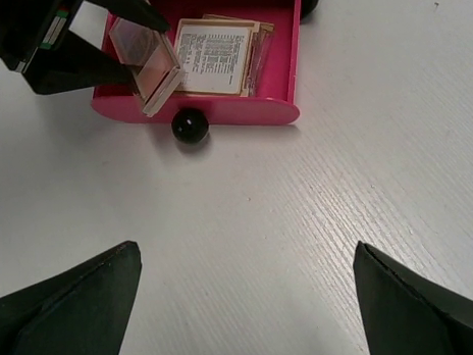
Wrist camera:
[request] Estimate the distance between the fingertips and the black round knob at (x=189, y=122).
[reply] 19.9 centimetres
